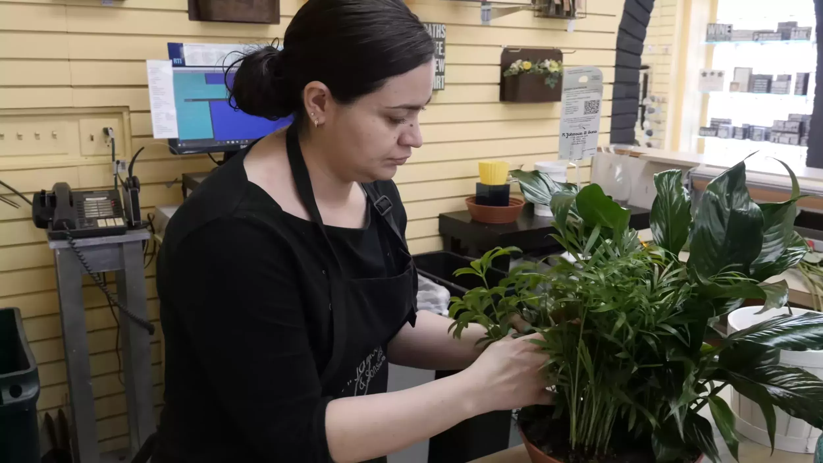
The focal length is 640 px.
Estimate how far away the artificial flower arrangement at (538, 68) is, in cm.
332.8
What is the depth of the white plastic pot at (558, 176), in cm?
325.4
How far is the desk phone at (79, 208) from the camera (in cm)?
209.0
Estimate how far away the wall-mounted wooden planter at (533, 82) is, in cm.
330.7
